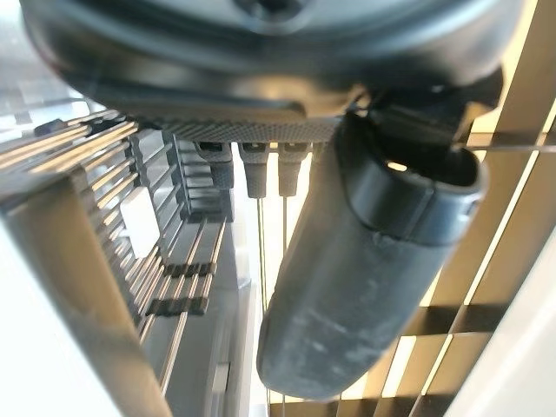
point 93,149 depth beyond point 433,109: 10.0 centimeters
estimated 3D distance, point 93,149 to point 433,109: 17.2 centimeters
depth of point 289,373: 7.7 centimeters
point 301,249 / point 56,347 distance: 6.8 centimeters
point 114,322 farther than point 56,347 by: 2.1 centimeters
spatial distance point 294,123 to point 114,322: 8.7 centimeters
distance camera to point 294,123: 7.0 centimeters
